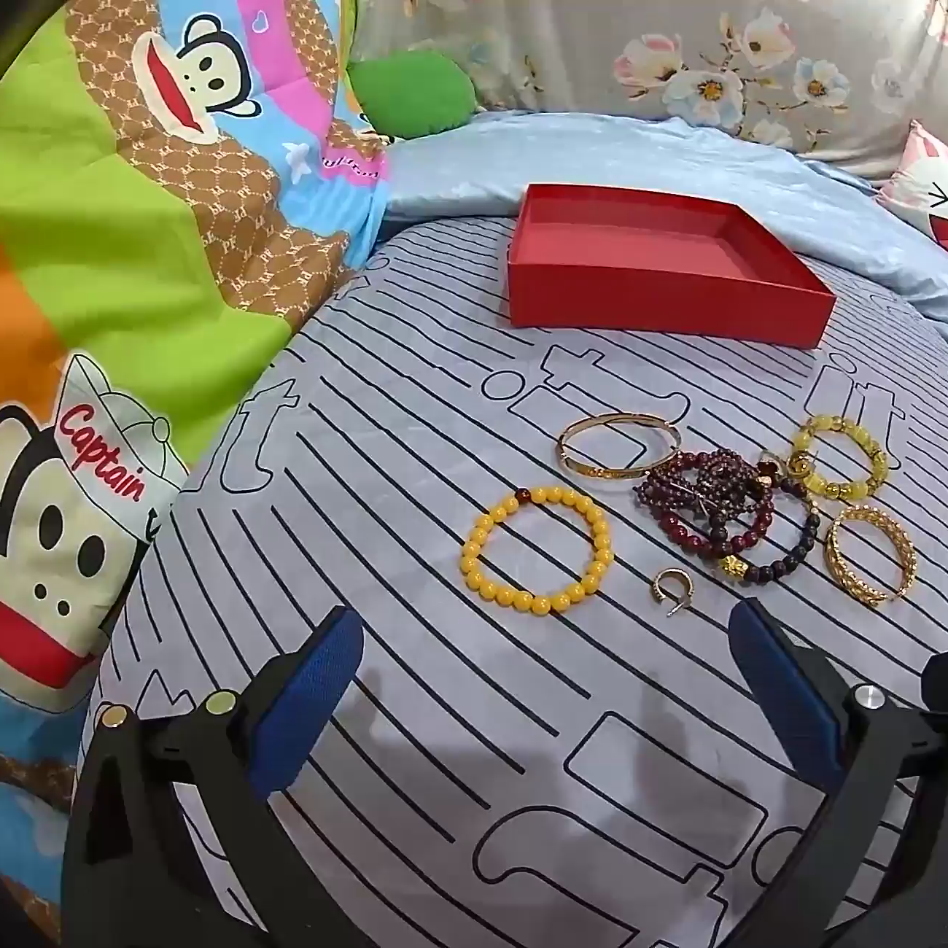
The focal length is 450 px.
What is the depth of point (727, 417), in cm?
24.6
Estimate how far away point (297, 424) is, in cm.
23.9
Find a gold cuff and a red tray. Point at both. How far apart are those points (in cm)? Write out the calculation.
Gold cuff: pixel (615, 416), depth ~ 24.5 cm
Red tray: pixel (733, 281), depth ~ 26.2 cm
Gap across the image ~ 13.1 cm
Depth gap = 26.2 - 24.5 = 1.7 cm
Distance = sqrt(gap across the image**2 + depth gap**2) = sqrt(13.1**2 + 1.7**2) = 13.2 cm
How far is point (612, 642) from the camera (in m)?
0.165
